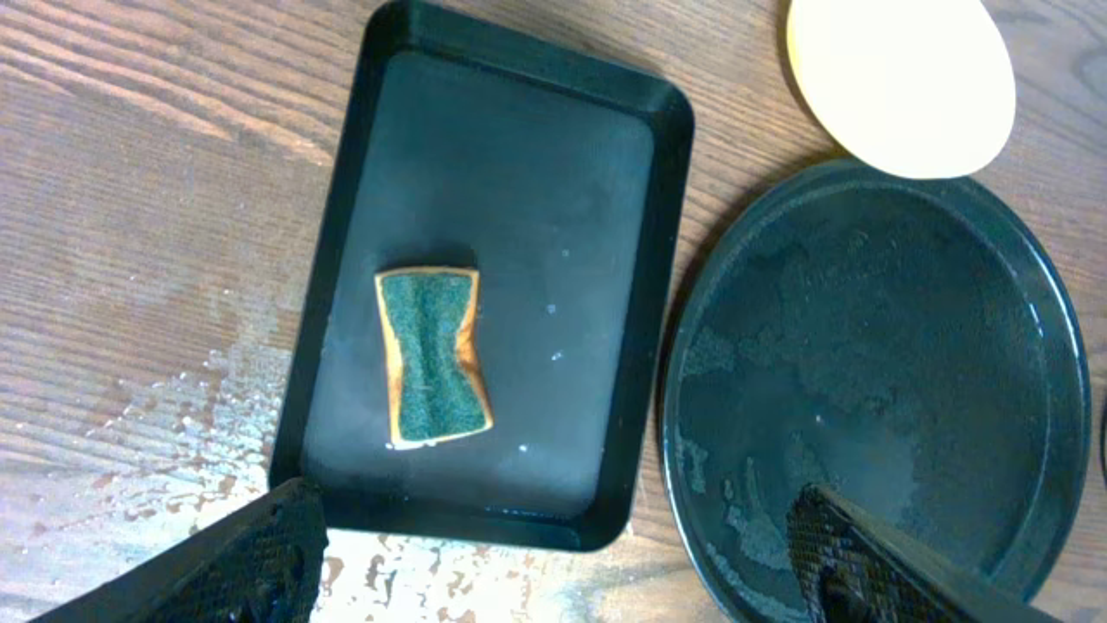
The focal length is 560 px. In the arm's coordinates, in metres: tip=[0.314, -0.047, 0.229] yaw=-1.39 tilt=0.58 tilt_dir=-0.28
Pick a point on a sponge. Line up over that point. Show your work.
Sponge: at (440, 412)
Where the gripper would land: (443, 398)
Gap right in the image ≈ -0.001 m
Gap up in the image ≈ -0.007 m
Image right, in the arm's axes = (cos(yaw), sin(yaw)) = (cos(-1.39), sin(-1.39)) = (0.180, -0.984)
Image up, in the arm's axes = (-sin(yaw), cos(yaw)) = (0.984, 0.180)
Move = gap right * image right + gap up * image up = -0.001 * (0.180, -0.984) + (-0.007) * (0.984, 0.180) = (-0.007, 0.000) m
Target = tip + move = (0.314, -0.047) + (-0.007, 0.000) = (0.307, -0.047) m
Length of the move = sqrt((-0.007)^2 + 0.000^2) = 0.007 m
Lined up to begin with (within 0.02 m)? 0.007 < 0.02, so yes
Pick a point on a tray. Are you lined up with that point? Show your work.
Tray: at (516, 146)
Where the gripper would land: (443, 398)
Gap right in the image ≈ 0.041 m
Gap up in the image ≈ 0.148 m
Image right, in the arm's axes = (cos(yaw), sin(yaw)) = (cos(-1.39), sin(-1.39)) = (0.180, -0.984)
Image up, in the arm's axes = (-sin(yaw), cos(yaw)) = (0.984, 0.180)
Move = gap right * image right + gap up * image up = 0.041 * (0.180, -0.984) + 0.148 * (0.984, 0.180) = (0.153, -0.014) m
Target = tip + move = (0.314, -0.047) + (0.153, -0.014) = (0.467, -0.061) m
Length of the move = sqrt(0.153^2 + (-0.014)^2) = 0.154 m
Lined up (within 0.02 m)? 0.154 >= 0.02, so no
